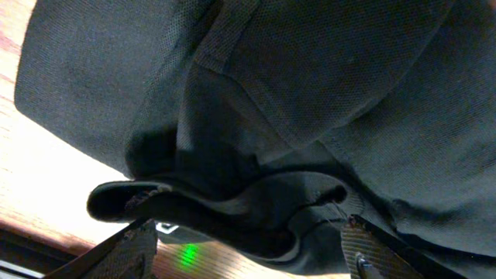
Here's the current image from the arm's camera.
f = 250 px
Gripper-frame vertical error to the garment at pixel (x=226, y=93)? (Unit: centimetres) up by 4.4
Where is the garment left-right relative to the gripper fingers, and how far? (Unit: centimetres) left by 0.9
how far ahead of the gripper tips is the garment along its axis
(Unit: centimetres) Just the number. 3.0
